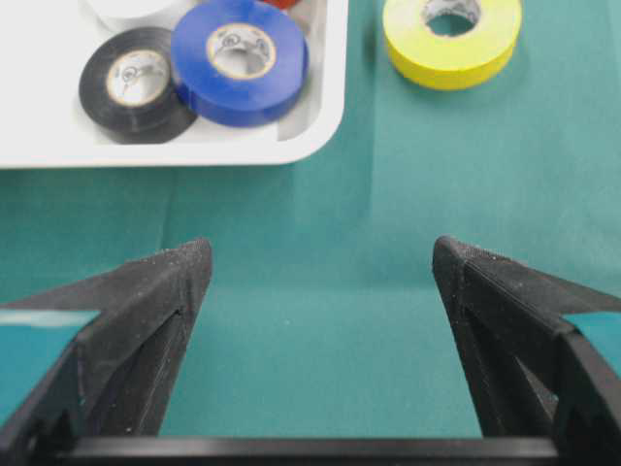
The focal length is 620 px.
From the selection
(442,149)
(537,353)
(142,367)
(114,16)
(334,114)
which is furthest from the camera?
(114,16)

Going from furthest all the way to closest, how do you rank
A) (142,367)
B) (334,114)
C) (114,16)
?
(114,16), (334,114), (142,367)

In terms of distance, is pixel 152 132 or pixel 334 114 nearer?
pixel 334 114

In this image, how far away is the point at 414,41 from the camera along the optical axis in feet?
1.105

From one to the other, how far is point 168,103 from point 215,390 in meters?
0.157

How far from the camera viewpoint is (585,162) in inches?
12.44

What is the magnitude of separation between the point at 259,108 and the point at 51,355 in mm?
245

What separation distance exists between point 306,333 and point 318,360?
15 millimetres

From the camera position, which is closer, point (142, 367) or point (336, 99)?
point (142, 367)

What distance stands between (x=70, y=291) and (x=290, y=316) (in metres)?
0.195

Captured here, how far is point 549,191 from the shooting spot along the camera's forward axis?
0.313 meters

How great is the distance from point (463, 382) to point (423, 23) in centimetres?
19.2

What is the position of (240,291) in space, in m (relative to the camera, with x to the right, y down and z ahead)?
(-0.031, 0.032, 0.316)

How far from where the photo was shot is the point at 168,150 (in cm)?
30.4

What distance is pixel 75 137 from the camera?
1.190 ft

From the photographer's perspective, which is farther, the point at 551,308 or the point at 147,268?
the point at 147,268

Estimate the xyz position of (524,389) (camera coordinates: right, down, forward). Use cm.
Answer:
(4.5, 3.3, 12.5)

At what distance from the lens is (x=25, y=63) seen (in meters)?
0.385

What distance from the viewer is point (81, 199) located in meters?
0.351

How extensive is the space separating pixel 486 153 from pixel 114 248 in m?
0.206

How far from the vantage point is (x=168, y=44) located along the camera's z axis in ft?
1.160

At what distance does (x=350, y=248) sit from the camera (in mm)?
317

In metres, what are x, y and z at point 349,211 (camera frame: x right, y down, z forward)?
(0.026, -0.009, 0.324)
